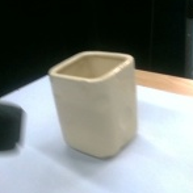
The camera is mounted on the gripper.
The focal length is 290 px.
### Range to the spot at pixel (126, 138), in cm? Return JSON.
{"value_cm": 35.5}

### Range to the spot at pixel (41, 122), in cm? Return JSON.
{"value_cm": 44.5}

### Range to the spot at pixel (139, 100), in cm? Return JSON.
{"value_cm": 47.4}

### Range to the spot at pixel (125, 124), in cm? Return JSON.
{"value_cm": 34.3}

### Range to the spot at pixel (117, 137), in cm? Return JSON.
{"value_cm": 33.6}

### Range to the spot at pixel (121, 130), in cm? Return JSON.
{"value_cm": 33.9}

